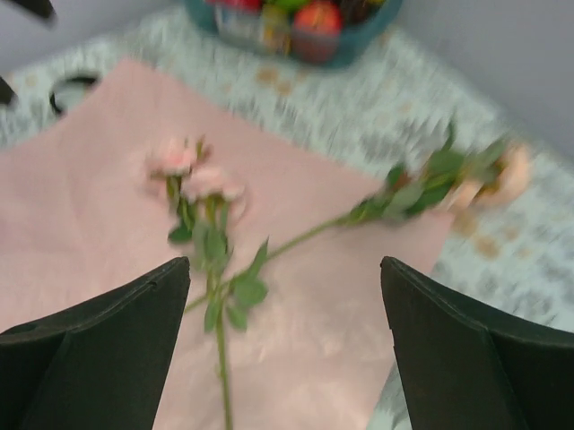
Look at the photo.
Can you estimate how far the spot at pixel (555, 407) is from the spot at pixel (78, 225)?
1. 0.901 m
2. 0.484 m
2
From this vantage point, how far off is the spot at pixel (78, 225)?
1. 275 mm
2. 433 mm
2
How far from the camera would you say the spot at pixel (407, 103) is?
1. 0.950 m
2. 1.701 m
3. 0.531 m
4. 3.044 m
3
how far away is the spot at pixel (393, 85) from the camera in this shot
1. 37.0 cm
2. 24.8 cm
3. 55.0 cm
3
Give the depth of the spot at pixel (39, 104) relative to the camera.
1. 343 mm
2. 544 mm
2
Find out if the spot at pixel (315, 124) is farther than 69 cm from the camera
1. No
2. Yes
1
